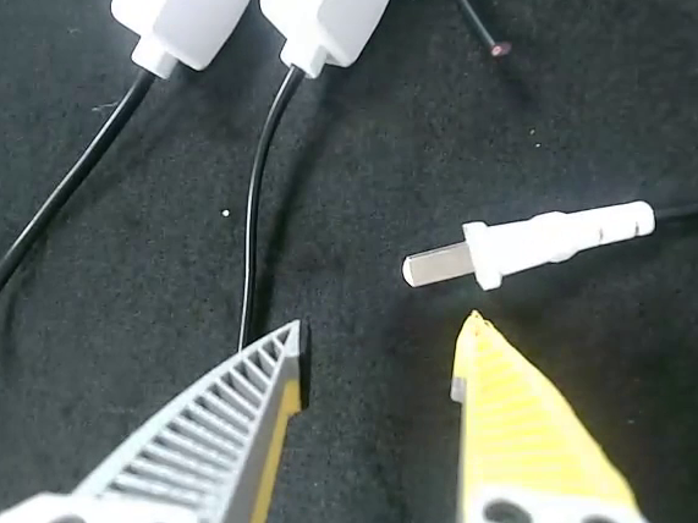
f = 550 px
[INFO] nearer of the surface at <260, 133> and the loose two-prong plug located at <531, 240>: The loose two-prong plug located at <531, 240>
